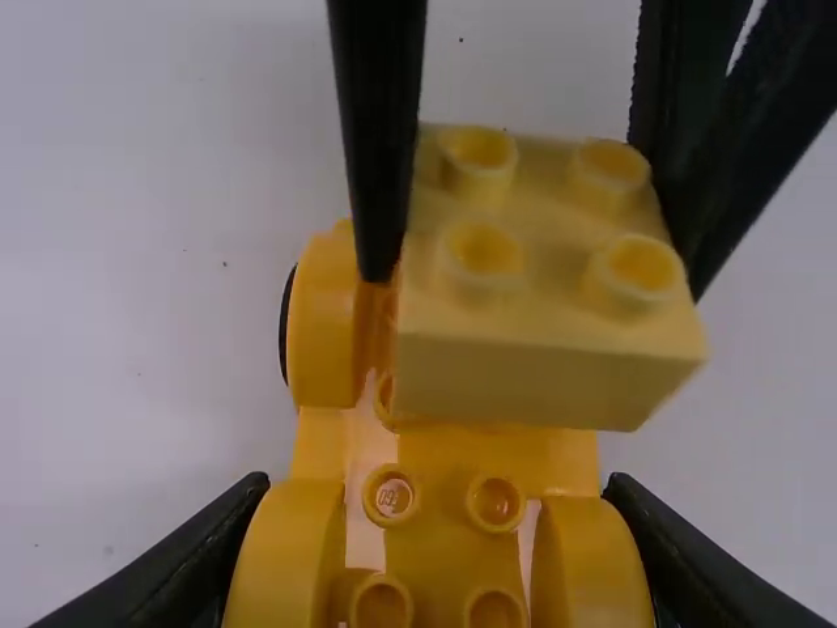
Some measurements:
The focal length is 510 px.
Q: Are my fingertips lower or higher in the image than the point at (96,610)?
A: Higher
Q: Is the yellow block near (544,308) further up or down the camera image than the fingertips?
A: Up
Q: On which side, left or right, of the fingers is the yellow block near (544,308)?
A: Right
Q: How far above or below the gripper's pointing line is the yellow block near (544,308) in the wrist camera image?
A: Up: 0.049 m
